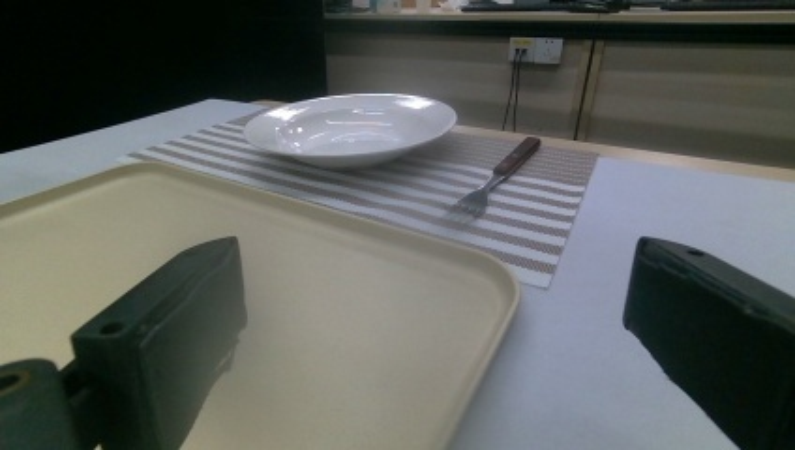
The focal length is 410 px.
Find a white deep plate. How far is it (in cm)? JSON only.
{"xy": [347, 128], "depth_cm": 47.3}
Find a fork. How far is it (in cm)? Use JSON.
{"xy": [494, 175], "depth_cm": 35.9}
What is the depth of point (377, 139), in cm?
44.3
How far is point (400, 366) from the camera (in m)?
0.179
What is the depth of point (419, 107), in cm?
45.3
